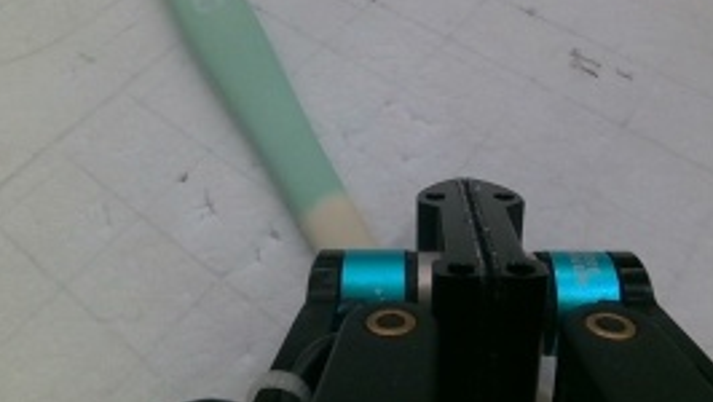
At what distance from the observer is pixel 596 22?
143mm

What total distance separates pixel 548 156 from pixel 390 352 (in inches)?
3.03

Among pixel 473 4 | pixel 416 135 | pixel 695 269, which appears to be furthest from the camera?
pixel 473 4

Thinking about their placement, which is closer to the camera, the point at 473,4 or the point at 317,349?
the point at 317,349

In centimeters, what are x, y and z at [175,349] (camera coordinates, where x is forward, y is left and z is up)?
(11.0, 3.3, -2.7)

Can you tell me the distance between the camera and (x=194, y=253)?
0.120m

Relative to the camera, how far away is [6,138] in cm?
14.0

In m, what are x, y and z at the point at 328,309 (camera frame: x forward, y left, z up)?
(0.079, 0.004, -0.015)

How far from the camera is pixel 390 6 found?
15.2cm

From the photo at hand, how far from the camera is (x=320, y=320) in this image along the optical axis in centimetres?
7.7

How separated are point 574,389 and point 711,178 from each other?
0.079 m

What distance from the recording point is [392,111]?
0.440 ft

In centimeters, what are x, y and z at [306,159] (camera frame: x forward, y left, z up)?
(12.6, 1.0, 0.9)

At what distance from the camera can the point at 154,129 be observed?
13.8cm

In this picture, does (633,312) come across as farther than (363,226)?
No

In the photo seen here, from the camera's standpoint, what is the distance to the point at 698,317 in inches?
4.02

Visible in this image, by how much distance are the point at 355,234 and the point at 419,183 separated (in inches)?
0.76

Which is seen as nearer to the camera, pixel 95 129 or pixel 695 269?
pixel 695 269

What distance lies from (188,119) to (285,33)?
34 mm

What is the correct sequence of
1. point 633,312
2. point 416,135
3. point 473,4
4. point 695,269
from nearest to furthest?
point 633,312 < point 695,269 < point 416,135 < point 473,4

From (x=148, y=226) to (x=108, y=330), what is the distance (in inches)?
0.88

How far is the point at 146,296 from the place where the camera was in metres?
0.116

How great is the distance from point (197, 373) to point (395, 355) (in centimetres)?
5.8
